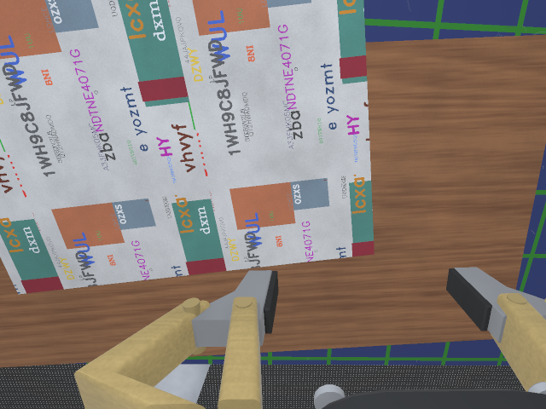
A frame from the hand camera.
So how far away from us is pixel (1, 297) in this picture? 25.9 centimetres
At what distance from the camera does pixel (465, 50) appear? 17.0 centimetres
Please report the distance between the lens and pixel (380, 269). 22.1 centimetres
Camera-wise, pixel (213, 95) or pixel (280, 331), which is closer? Pixel (213, 95)
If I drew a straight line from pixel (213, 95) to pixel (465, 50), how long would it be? 17.3 centimetres
